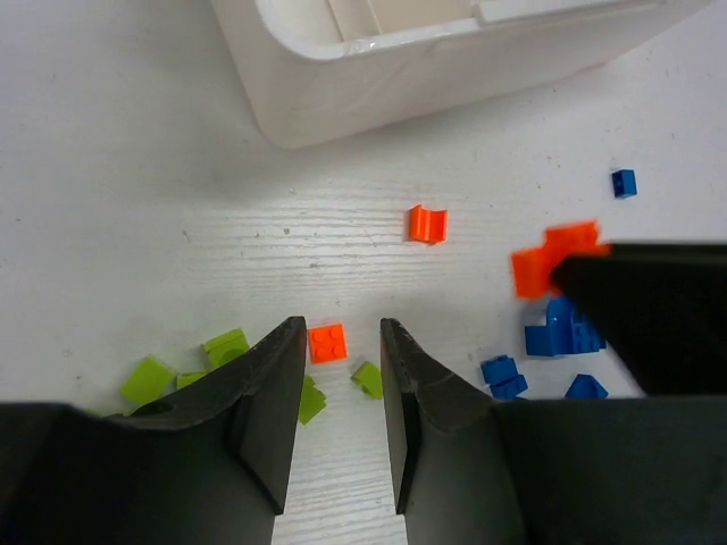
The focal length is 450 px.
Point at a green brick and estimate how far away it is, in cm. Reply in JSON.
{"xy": [150, 379], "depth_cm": 16.5}
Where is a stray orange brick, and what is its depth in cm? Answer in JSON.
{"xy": [326, 340], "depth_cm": 20.3}
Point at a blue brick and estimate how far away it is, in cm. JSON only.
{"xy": [498, 369], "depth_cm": 22.5}
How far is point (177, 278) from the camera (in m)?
0.187
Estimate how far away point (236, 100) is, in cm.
20.2
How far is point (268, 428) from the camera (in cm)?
9.5
